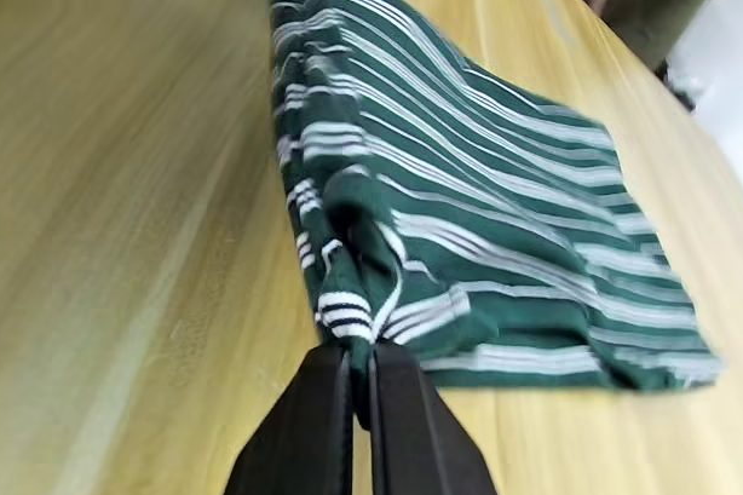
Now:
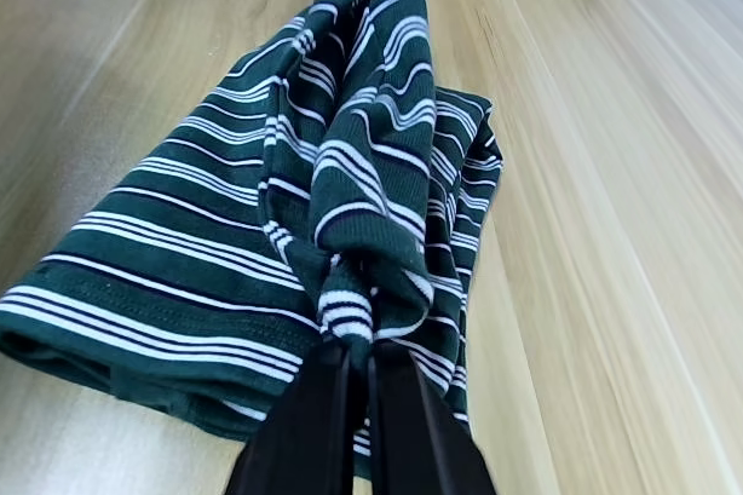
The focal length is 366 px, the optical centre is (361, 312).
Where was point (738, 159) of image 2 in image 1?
[711, 243]
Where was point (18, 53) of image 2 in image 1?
out of view
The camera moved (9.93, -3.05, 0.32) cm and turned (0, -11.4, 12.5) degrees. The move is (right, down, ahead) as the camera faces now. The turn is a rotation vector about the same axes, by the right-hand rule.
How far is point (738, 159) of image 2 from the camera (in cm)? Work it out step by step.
In image 1: (711, 243)
Lens distortion: too large to triangulate
Estimated depth ≈ 31.6 cm
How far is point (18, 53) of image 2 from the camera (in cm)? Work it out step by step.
In image 1: out of view, so can't triangulate
Estimated depth ≈ 20.2 cm
